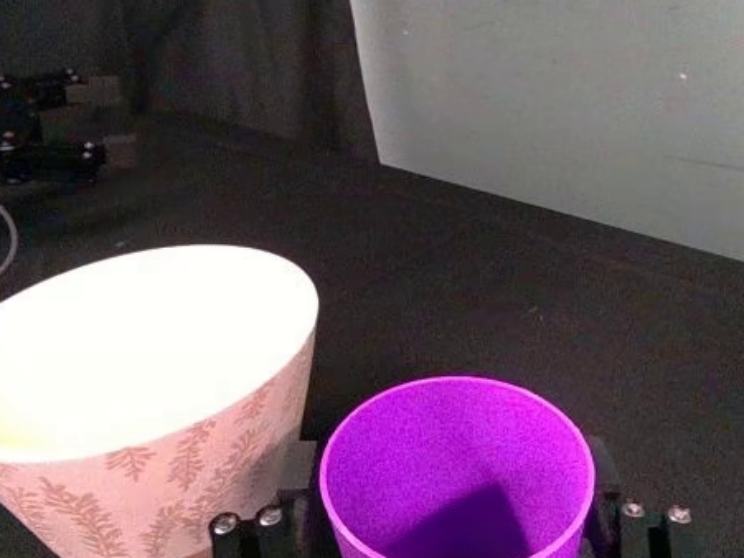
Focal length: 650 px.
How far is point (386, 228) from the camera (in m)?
0.477
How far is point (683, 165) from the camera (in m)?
0.706
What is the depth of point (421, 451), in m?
0.162
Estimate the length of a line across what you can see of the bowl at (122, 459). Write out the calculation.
Actual span ~ 12.8 cm
Edge pixels: (15, 517), (270, 254)
Apparent span = sqrt((270 - 15)**2 + (517 - 254)**2) = 366 px
